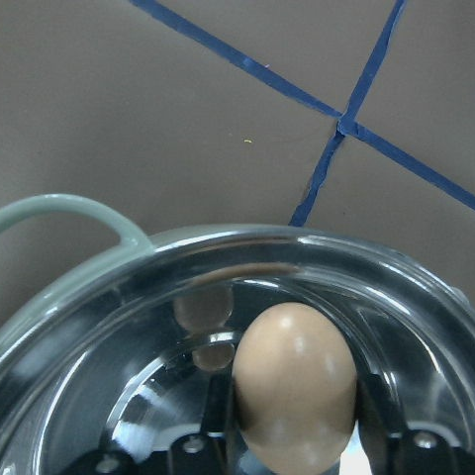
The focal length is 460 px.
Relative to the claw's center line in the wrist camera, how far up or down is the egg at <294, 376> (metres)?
0.009 metres up
